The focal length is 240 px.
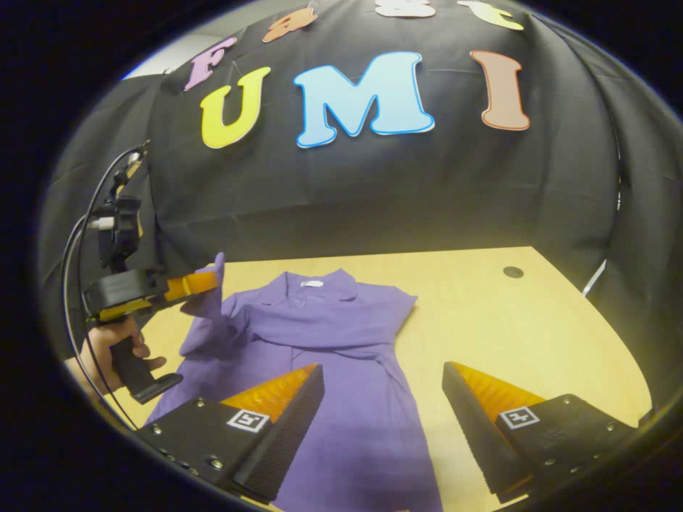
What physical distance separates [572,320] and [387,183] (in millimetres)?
542

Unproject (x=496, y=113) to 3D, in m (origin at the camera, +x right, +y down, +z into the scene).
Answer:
(0.353, -0.414, 0.370)

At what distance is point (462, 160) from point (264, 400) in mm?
605

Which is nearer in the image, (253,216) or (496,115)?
(496,115)

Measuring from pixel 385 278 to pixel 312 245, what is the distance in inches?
10.33

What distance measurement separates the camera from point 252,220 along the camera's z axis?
0.695m

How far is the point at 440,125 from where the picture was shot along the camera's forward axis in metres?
0.428

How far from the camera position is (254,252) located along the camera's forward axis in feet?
2.472

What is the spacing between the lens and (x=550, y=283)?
35.8 centimetres

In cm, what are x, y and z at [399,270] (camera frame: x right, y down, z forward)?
(13.8, 3.9, 54.3)

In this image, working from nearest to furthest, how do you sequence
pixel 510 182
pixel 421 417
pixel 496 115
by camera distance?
pixel 421 417, pixel 496 115, pixel 510 182

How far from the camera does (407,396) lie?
23.4 cm

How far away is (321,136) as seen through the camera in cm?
52.7

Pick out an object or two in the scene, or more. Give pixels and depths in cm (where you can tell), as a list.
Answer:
- purple button-up garment [332,359]: 32.1 cm
- wooden table [535,330]: 27.2 cm
- cuff [215,287]

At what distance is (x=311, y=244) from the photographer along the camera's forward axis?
0.684 meters

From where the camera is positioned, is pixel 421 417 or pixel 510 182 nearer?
pixel 421 417

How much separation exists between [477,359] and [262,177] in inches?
28.09

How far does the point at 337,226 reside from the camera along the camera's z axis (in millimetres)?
634
